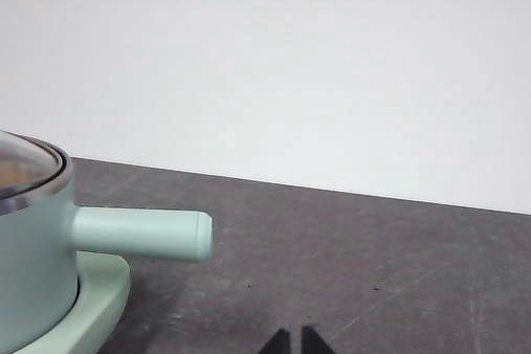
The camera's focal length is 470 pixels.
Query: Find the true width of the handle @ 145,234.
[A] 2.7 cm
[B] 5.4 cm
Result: [A]
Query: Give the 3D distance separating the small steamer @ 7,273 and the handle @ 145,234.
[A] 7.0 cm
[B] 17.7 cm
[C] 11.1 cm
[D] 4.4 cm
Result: [A]
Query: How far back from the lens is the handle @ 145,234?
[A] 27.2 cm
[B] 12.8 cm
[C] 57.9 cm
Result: [A]
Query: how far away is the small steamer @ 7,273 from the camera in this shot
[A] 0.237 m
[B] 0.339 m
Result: [A]
